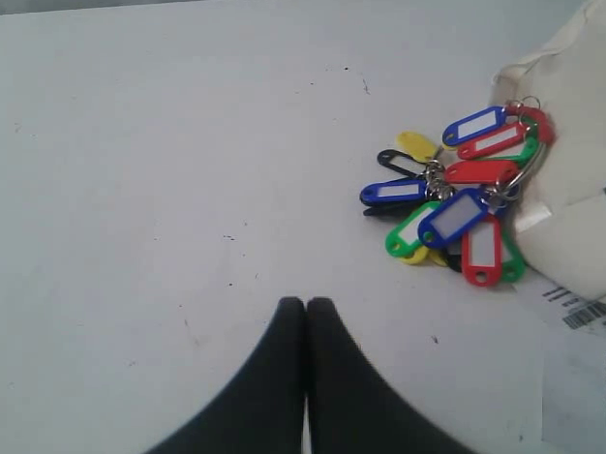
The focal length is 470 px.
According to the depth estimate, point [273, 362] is 8.6 cm from the camera.
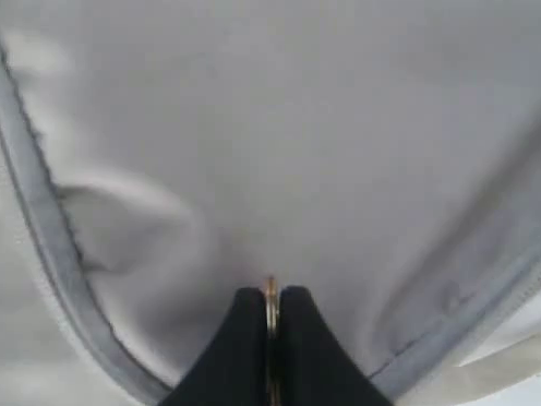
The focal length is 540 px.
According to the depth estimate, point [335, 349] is 9.0 cm from the camera.
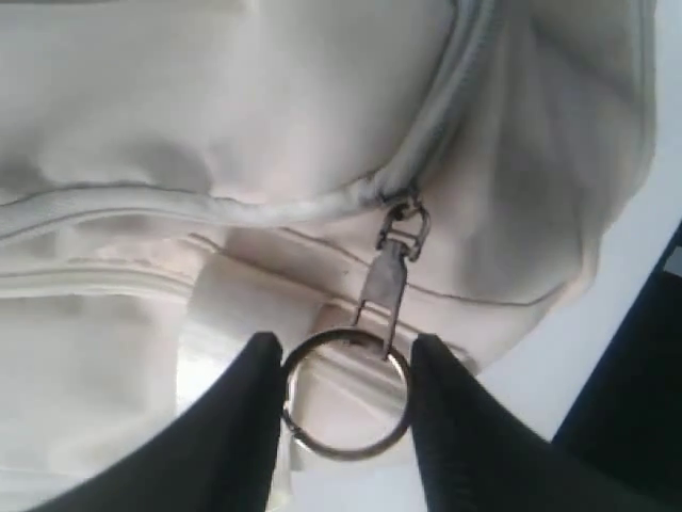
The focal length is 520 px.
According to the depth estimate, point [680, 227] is 30.9 cm from the camera.
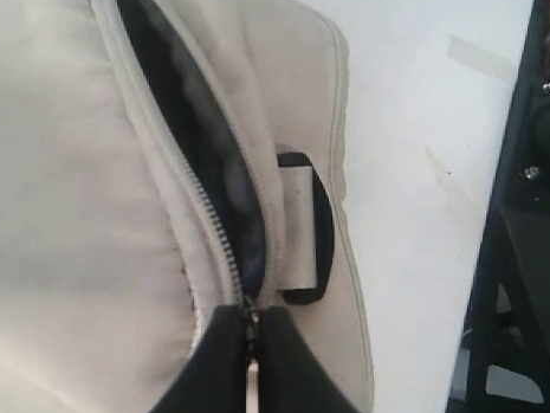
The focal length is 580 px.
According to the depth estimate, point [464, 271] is 38.5 cm from the camera.
